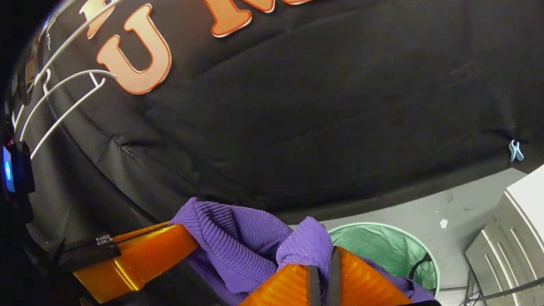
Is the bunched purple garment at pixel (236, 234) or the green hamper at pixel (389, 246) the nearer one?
the bunched purple garment
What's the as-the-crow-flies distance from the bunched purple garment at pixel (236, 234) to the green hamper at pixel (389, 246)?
58.3 cm
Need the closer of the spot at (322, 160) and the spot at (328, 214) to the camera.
the spot at (322, 160)
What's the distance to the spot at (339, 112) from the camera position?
65.1 cm
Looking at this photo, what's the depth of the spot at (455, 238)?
65.6 cm
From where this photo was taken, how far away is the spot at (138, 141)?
74.7 cm
